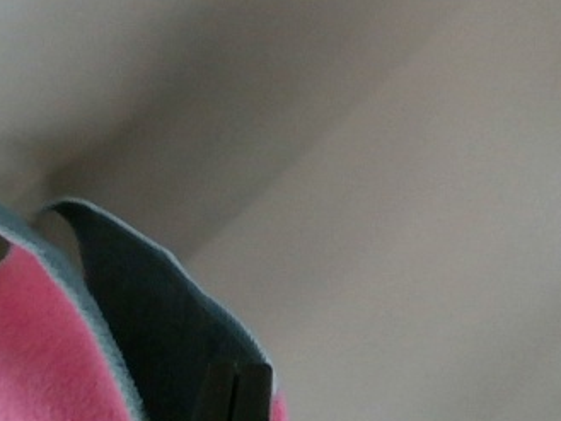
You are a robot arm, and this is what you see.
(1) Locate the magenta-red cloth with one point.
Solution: x=2, y=358
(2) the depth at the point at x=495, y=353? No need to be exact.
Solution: It's roughly 24 inches from the lens.
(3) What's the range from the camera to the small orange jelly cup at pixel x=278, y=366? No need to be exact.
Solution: I can't answer that: there isn't a small orange jelly cup in the photo.
